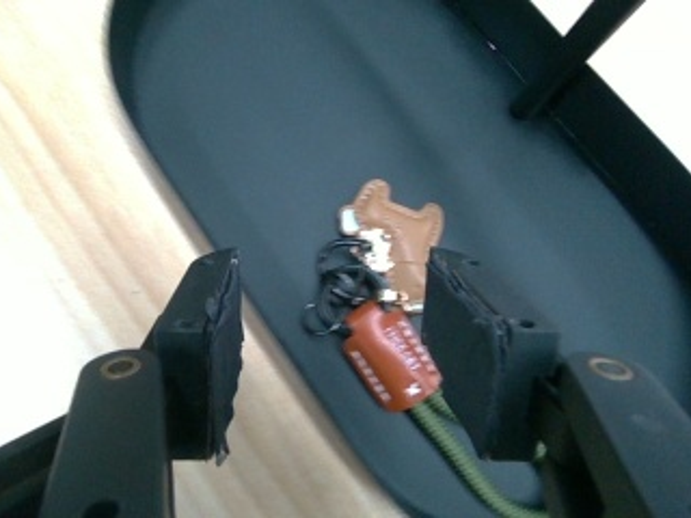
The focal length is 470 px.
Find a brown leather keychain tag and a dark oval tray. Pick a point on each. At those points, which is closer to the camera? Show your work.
Brown leather keychain tag: at (387, 352), depth ≈ 17.3 cm
Dark oval tray: at (294, 100), depth ≈ 20.7 cm
Compare the depths: 17.3 < 20.7
Closer: brown leather keychain tag
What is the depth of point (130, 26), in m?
0.209
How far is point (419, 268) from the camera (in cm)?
18.9
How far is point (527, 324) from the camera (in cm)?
7.1
